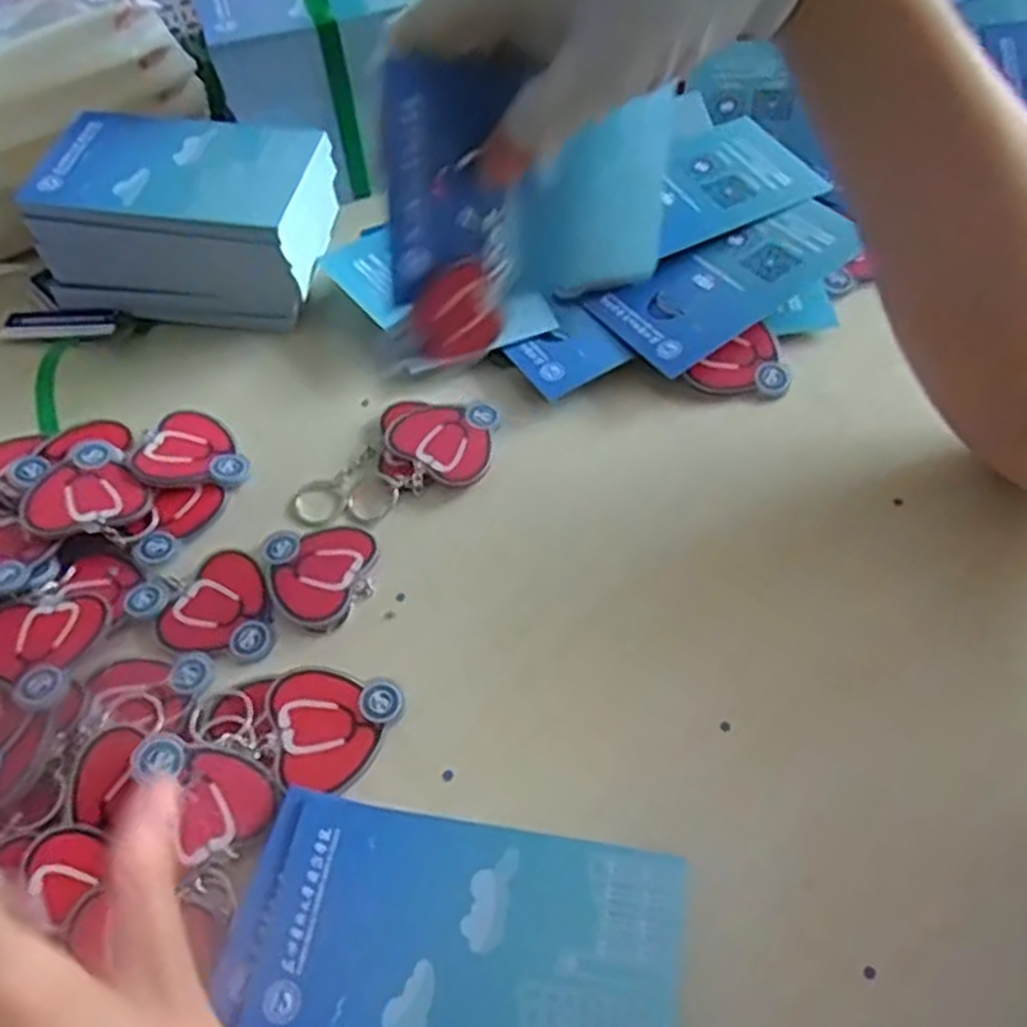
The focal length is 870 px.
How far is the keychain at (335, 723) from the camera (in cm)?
34.0
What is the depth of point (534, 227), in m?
0.328
